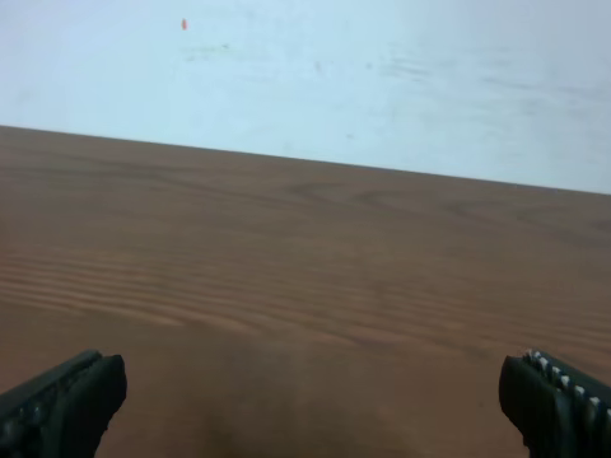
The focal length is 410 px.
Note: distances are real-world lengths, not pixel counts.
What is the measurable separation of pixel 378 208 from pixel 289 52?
23.6cm

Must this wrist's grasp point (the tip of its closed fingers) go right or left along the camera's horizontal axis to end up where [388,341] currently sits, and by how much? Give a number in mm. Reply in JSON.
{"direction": "right", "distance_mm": 64}

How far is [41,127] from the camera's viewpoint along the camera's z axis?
2.052 feet

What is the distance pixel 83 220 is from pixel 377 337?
319 millimetres

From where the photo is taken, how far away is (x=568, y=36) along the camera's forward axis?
1.654ft

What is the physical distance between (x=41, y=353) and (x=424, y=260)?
339mm

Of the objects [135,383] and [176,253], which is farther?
[176,253]

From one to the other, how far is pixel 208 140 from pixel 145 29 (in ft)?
0.533

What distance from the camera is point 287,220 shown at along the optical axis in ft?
1.525

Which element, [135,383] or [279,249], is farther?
[279,249]

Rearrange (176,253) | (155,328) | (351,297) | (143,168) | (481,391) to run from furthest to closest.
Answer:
(143,168), (176,253), (351,297), (155,328), (481,391)

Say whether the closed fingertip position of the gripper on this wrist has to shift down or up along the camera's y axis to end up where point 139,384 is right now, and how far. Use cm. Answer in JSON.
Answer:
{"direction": "down", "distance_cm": 6.9}

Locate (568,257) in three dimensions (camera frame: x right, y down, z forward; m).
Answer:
(0.293, 0.032, 0.450)

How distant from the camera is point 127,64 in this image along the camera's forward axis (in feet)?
1.862

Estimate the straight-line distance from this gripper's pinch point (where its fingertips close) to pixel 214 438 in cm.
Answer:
18.7

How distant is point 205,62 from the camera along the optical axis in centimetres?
55.8

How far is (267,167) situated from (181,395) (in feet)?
1.204

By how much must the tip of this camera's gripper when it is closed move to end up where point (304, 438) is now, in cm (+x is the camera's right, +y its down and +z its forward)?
(-0.2, 9.4, 15.7)

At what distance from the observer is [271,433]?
0.832 feet

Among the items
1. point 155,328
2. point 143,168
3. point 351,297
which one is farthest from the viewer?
point 143,168

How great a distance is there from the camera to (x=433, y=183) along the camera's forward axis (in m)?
0.583

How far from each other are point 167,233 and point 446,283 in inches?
11.09

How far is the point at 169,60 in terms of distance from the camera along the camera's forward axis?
56.0 centimetres

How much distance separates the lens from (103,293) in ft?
1.128

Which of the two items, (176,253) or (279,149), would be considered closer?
(176,253)

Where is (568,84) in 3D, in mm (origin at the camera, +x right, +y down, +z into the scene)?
(348, -191, 534)

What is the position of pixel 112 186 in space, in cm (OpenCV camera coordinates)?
(-23.0, -5.1, 49.9)
